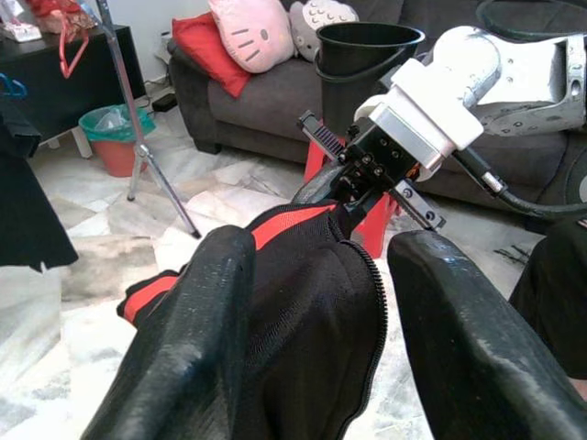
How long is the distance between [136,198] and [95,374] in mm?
637

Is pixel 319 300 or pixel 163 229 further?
pixel 163 229

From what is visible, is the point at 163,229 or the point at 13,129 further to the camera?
the point at 163,229

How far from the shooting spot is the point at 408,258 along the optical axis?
87 mm

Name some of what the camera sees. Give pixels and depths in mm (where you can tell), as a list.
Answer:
- cat-face cushion (252,32): 1322 mm
- dark sofa (275,110)

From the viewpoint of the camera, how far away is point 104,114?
141.8cm

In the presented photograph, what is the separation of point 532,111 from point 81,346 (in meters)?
1.062

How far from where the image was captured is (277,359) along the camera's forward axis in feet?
0.360

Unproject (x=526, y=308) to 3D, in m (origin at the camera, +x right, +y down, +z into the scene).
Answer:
(0.497, 0.190, 0.800)

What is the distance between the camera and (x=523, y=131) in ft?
0.930

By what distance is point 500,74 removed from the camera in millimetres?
255

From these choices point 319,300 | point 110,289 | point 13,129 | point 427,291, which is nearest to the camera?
point 427,291

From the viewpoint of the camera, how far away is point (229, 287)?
6.7 cm

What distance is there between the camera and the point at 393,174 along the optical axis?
0.217 meters

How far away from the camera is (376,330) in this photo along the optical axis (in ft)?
0.390

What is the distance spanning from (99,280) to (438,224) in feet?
3.539

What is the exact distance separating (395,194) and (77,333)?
3.343 ft

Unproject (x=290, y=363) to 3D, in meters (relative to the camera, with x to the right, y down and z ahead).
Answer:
(-0.002, 0.043, 0.111)
